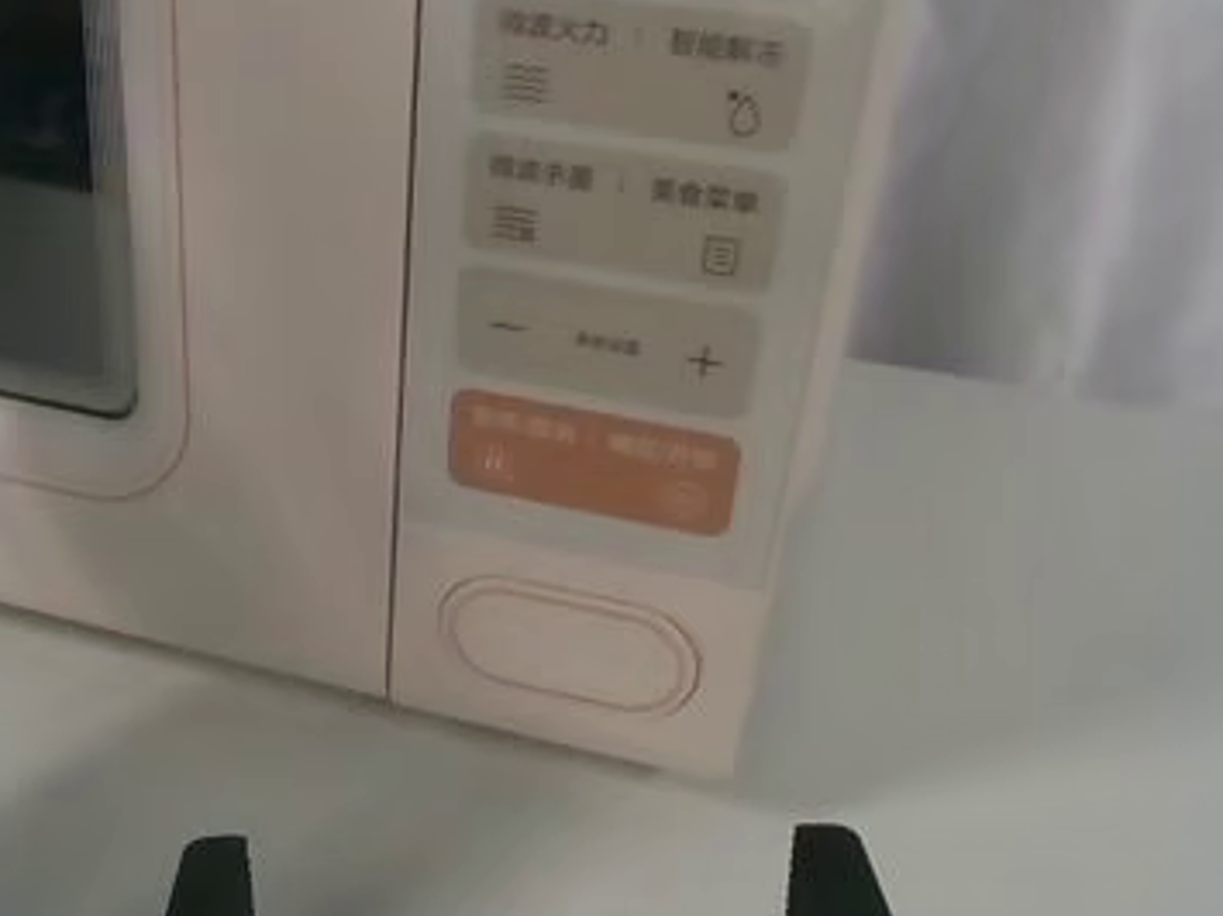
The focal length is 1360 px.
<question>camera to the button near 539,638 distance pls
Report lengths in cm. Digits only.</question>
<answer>29.9</answer>
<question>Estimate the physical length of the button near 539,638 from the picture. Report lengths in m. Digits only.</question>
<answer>0.057</answer>
